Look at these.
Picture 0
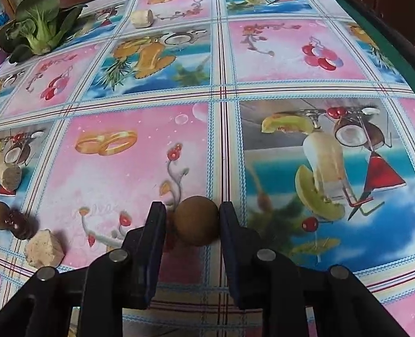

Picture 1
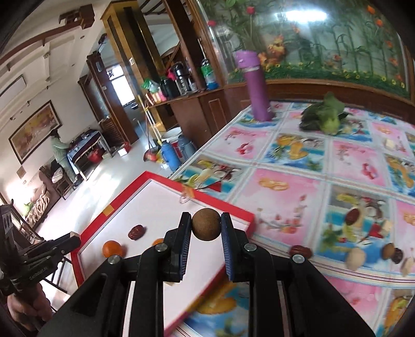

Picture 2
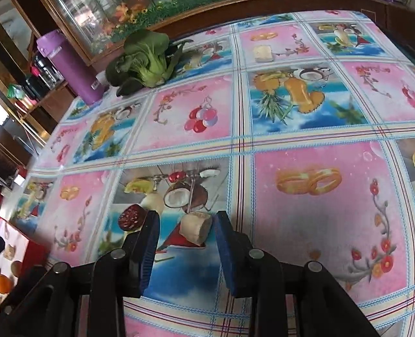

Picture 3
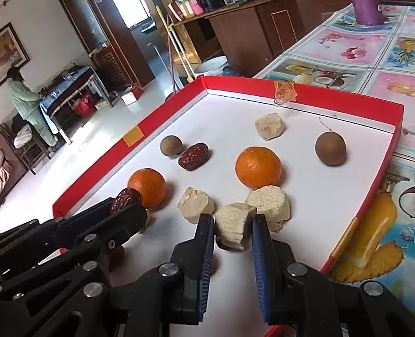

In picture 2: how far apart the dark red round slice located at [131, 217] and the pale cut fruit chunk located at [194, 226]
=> I get 6.6 cm.
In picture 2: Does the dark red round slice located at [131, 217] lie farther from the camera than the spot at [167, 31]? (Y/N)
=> N
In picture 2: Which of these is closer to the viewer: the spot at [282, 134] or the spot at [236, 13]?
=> The spot at [282, 134], I think.
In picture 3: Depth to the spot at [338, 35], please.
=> That's 36.6 cm.
